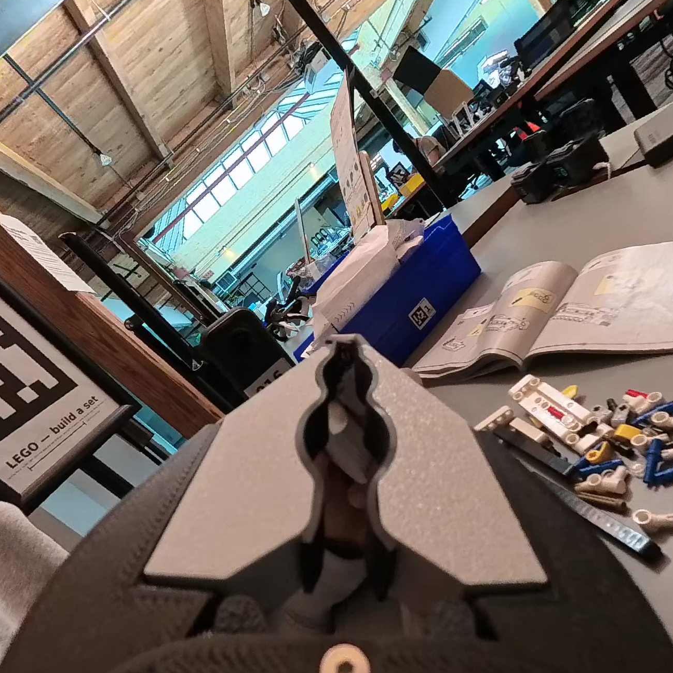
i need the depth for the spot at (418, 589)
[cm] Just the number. 6
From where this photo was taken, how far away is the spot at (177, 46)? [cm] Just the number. 471
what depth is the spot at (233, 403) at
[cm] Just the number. 96
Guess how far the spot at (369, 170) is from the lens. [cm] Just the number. 121
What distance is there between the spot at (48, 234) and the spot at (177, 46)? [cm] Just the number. 247
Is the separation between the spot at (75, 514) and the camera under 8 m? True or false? True.
